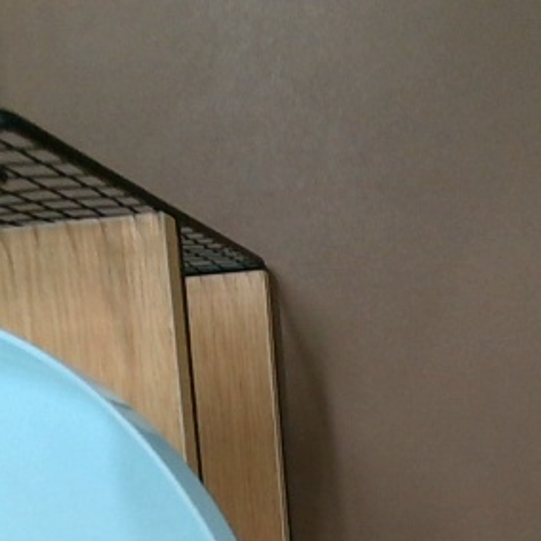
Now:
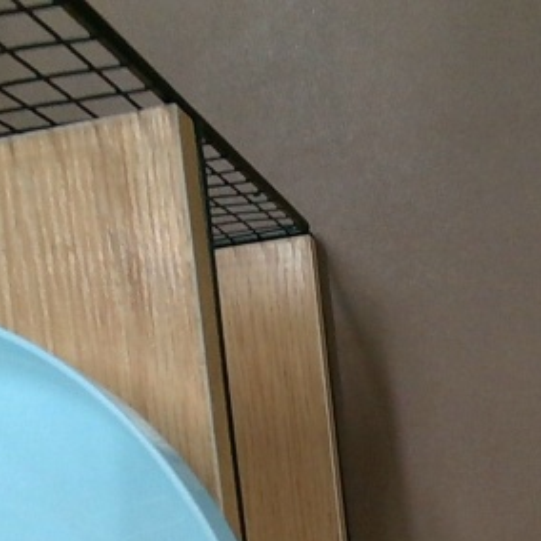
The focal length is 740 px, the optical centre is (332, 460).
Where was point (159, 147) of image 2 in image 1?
[149, 243]
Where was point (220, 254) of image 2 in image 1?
[189, 283]
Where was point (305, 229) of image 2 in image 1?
[260, 264]
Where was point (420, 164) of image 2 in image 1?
[357, 213]
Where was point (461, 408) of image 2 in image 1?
[385, 417]
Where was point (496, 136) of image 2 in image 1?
[420, 194]
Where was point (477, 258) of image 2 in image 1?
[401, 294]
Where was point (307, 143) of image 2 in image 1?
[264, 189]
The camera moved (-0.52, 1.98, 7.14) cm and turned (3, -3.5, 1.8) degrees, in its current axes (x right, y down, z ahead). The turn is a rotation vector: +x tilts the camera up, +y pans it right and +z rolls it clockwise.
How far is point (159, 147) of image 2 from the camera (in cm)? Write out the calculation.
Same point in image 1: (149, 243)
Lens distortion: small
With the camera's turn undone = (149, 243) rotated by (-3, 3.5, -1.8) degrees = (193, 292)
Shift in y = 292 - 147 = 145 px
Pixels from centre = 292 - 460 = -168 px
Depth = (focal length × move down - pixels from centre × move ahead) / shift = (740 × 1.98 - (-168) × 7.14) / 145 = (1465.2 - (-1199.52)) / 145 = 2664.72 / 145 = 18.4 cm
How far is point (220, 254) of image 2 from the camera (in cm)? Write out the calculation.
Same point in image 1: (189, 283)
Lens distortion: small
With the camera's turn undone = (189, 283) rotated by (-3, 3.5, -1.8) degrees = (232, 329)
Shift in y = 329 - 254 = 75 px
Pixels from centre = 329 - 460 = -131 px
Depth = (focal length × move down - pixels from centre × move ahead) / shift = (740 × 1.98 - (-131) × 7.14) / 75 = (1465.2 - (-935.34)) / 75 = 2400.54 / 75 = 32.0 cm
